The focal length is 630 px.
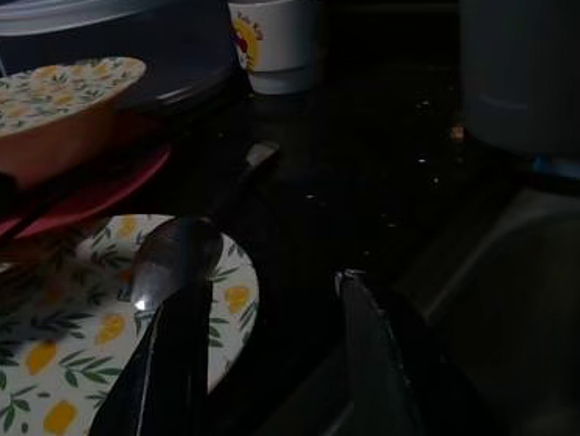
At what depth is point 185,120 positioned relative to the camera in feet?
1.752

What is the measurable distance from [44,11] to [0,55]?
0.314ft

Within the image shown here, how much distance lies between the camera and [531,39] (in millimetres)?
349

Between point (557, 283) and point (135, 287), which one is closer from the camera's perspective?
point (135, 287)

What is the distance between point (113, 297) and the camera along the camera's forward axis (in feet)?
1.047

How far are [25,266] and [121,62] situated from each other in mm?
210

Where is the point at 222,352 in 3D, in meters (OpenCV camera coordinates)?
(-0.030, 0.058, 0.271)

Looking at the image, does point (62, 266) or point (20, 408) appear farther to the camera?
point (62, 266)

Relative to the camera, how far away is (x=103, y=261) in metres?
0.345

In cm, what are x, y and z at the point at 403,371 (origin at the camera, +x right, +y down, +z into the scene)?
(1.4, 2.0, 8.3)

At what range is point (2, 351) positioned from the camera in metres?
0.291

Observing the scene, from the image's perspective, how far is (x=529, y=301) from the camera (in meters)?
0.390

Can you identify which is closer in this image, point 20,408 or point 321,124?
point 20,408

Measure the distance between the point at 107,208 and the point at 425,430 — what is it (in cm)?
32.2

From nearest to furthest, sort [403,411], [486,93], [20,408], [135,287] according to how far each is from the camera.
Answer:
[403,411], [20,408], [135,287], [486,93]

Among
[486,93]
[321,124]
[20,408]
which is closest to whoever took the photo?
[20,408]

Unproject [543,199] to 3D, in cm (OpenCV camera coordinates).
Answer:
(15.1, -1.2, 39.2)

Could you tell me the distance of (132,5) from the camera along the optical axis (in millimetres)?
488

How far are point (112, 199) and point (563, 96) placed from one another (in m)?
0.268

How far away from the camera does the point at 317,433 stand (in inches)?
10.80

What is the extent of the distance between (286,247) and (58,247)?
0.136 meters

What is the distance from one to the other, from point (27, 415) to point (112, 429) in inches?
8.19

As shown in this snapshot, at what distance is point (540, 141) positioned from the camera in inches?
14.92
